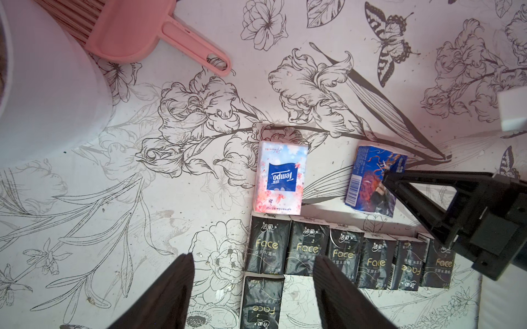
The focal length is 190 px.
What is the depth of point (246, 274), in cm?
21.7
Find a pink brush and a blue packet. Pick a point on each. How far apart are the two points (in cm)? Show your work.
Pink brush: at (121, 28), depth ~ 18.9 cm
Blue packet: at (368, 196), depth ~ 22.3 cm
Offset across the image ~ 32.1 cm
Depth offset = 22.3 - 18.9 = 3.4 cm
Total distance = sqrt(offset across the image**2 + depth offset**2) = sqrt(32.1**2 + 3.4**2) = 32.3 cm
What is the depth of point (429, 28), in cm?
24.0
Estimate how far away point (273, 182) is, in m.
0.201
